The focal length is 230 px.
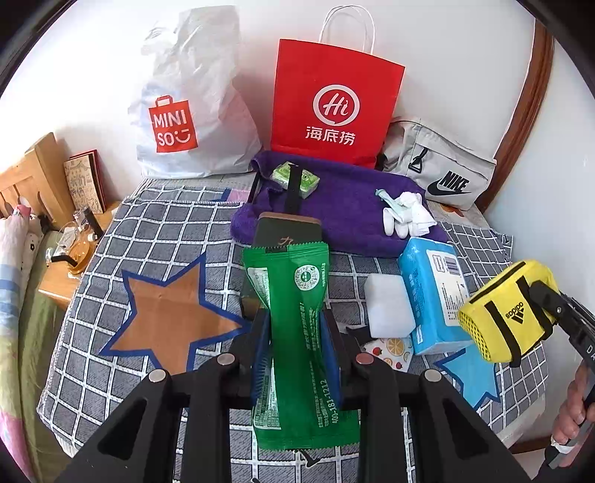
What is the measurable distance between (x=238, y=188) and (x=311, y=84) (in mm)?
235

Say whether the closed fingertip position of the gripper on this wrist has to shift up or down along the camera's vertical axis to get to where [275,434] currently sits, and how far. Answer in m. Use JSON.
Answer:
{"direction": "down", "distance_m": 0.053}

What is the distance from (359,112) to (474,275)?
37.4 cm

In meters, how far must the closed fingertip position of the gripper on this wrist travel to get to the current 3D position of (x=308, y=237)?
0.14

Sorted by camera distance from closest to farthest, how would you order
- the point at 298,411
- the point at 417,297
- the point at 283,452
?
the point at 298,411 → the point at 283,452 → the point at 417,297

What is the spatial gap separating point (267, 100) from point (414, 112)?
36.3 cm

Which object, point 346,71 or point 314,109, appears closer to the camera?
point 346,71

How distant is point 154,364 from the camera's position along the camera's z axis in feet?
0.66

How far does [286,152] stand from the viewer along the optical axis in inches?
16.95

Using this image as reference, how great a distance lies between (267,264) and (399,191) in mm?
419

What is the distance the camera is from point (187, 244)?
0.31 m

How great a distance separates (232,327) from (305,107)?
380mm

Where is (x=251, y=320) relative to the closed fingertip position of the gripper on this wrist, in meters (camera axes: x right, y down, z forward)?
(-0.048, 0.037, 0.122)

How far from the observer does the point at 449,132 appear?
18.02 inches

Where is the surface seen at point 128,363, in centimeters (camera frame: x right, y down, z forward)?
(-19.1, 12.2, 19.2)

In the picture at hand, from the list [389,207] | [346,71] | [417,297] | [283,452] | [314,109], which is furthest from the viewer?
[389,207]

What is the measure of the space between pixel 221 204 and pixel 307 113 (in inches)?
9.07

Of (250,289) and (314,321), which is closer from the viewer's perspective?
(314,321)

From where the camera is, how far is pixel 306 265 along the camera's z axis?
0.13 m

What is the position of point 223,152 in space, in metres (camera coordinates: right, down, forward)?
(-0.124, -0.186, 0.359)

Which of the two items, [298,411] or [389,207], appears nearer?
[298,411]

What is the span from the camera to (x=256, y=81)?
15.01 inches

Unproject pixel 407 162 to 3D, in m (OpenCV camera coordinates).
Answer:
(0.253, -0.213, 0.434)

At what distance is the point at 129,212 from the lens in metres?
0.33

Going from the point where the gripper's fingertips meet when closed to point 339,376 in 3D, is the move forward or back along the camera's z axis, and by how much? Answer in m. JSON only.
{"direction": "back", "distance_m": 0.060}

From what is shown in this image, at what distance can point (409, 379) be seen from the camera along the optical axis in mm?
68

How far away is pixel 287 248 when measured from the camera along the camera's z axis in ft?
0.45
